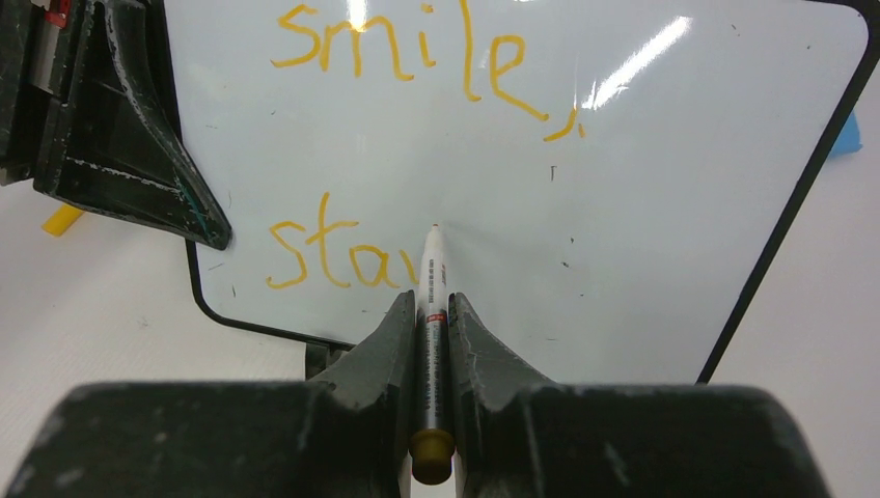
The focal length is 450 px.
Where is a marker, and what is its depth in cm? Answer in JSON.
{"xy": [432, 441], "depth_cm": 8.8}
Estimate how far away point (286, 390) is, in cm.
3.4
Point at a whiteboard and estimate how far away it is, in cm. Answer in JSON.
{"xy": [594, 130], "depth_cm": 20.4}
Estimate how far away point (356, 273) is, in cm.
25.8
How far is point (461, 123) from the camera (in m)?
0.21
